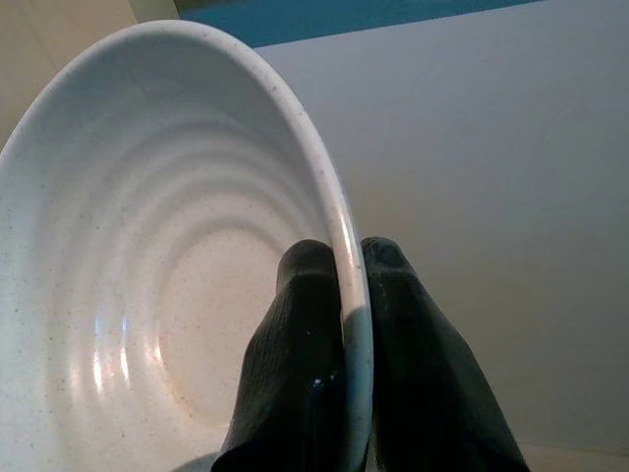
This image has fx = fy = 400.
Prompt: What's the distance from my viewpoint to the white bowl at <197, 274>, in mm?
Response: Looks like 147 mm.

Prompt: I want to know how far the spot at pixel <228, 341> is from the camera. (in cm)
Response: It's 13.6 cm away.

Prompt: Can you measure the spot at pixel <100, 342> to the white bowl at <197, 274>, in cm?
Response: About 5.0 cm.

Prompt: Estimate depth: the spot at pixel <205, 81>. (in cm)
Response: 11.2 cm.

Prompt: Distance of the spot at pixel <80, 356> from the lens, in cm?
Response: 15.6 cm.

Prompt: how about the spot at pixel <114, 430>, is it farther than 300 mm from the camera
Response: no

